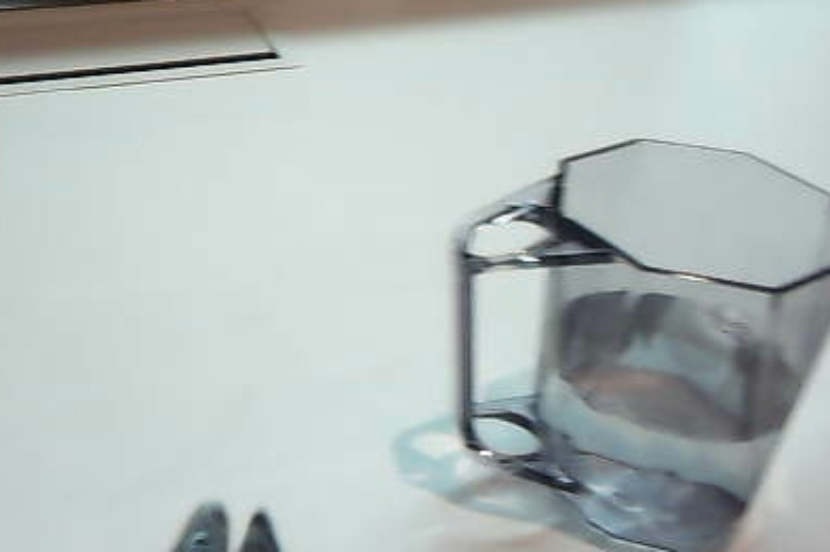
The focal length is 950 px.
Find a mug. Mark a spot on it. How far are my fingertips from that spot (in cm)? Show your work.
Where the fingertips would meet: pixel (233, 550), depth ≈ 9.5 cm
Mug: pixel (681, 401), depth ≈ 26.2 cm
Ahead = object depth - fingertip depth = 26.2 - 9.5 = 16.7 cm
Right of the fingertips ≈ 10.6 cm
Down from the fingertips ≈ 2.6 cm
Distance = √(ahead² + right² + down²) = √(16.7² + 10.6² + 2.6²) = 20.0 cm
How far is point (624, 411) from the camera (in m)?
0.270
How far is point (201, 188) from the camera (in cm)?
48.1
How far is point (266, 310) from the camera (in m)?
0.393
